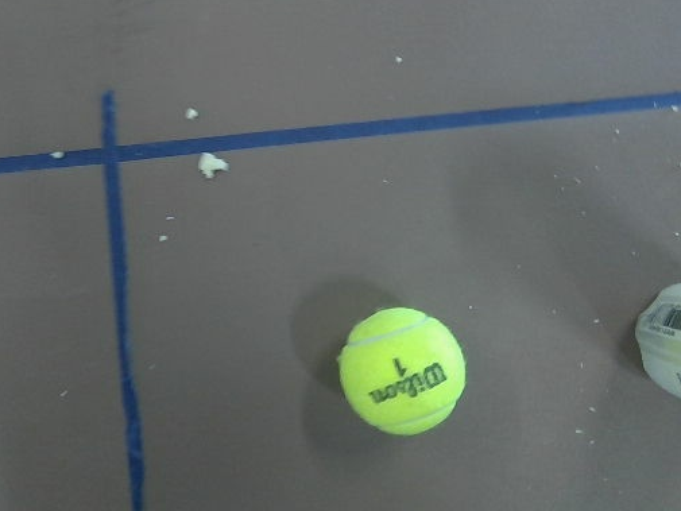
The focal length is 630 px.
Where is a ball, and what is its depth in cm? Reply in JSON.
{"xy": [401, 359], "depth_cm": 31.6}
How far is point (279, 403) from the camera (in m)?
0.356
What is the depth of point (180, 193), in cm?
36.0
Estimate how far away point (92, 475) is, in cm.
34.9
